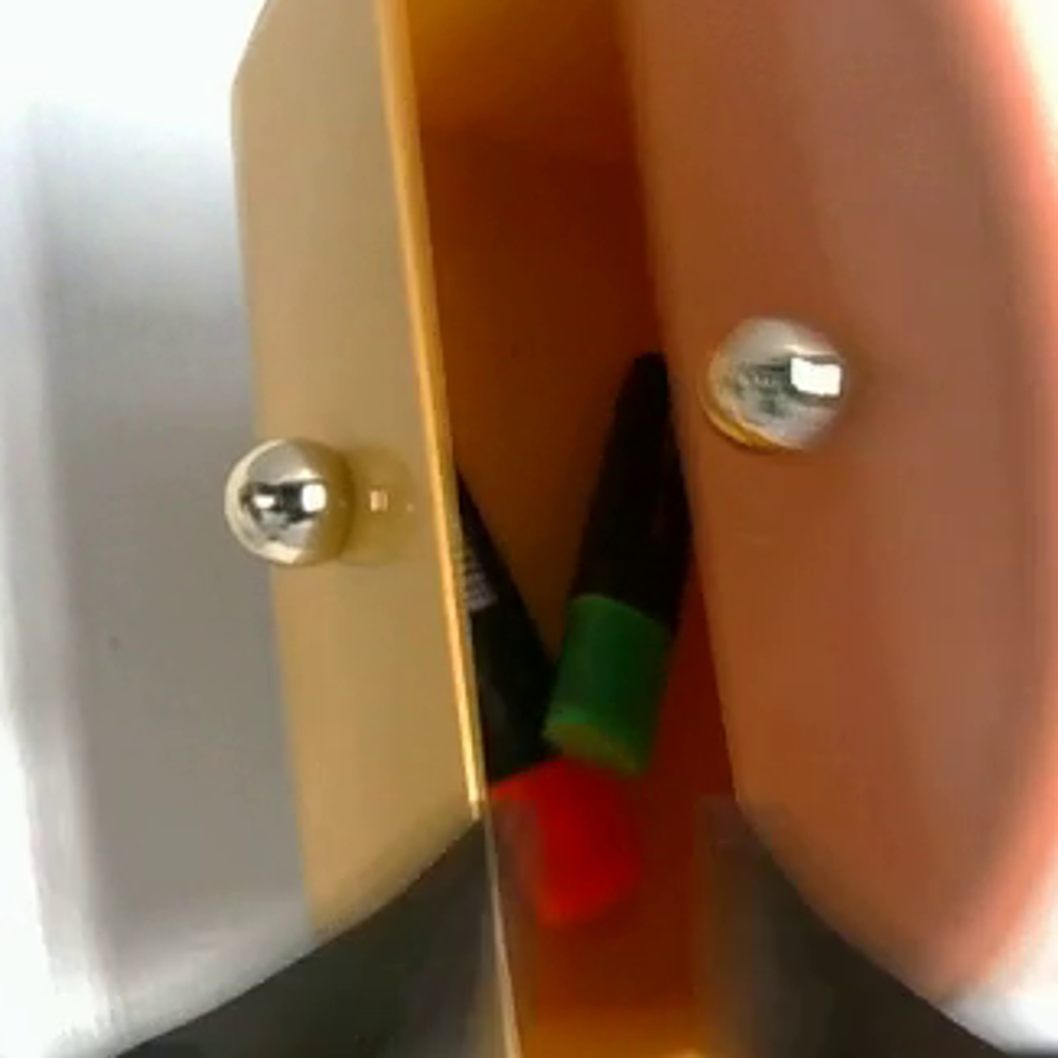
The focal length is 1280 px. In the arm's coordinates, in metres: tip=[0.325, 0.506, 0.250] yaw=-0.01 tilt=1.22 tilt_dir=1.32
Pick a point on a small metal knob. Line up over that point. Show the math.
Small metal knob: pixel (779, 375)
Spot straight below the gripper: (166, 929)
Gap right in the picture: about 0.030 m
Gap up in the picture: about 0.070 m
Picture right, in the arm's axes = (cos(yaw), sin(yaw)) = (cos(-0.01), sin(-0.01)) = (1.000, -0.010)
Picture up, in the arm's axes = (-sin(yaw), cos(yaw)) = (0.010, 1.000)
Move = gap right * picture right + gap up * picture up = 0.030 * (1.000, -0.010) + 0.070 * (0.010, 1.000) = (0.031, 0.070) m
Goal = tip + move = (0.325, 0.506) + (0.031, 0.070) = (0.356, 0.576) m
Length of the move = sqrt(0.031^2 + 0.070^2) = 0.077 m
Lined up already (within 0.02 m)? 0.077 >= 0.02, so no
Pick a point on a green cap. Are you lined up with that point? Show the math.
Green cap: pixel (613, 655)
Spot straight below the gripper: (166, 929)
Gap right in the picture: about 0.059 m
Gap up in the picture: about 0.055 m
Picture right, in the arm's axes = (cos(yaw), sin(yaw)) = (cos(-0.01), sin(-0.01)) = (1.000, -0.010)
Picture up, in the arm's axes = (-sin(yaw), cos(yaw)) = (0.010, 1.000)
Move = gap right * picture right + gap up * picture up = 0.059 * (1.000, -0.010) + 0.055 * (0.010, 1.000) = (0.060, 0.054) m
Goal = tip + move = (0.325, 0.506) + (0.060, 0.054) = (0.385, 0.560) m
Length of the move = sqrt(0.060^2 + 0.054^2) = 0.081 m
Lined up (within 0.02 m)? 0.081 >= 0.02, so no
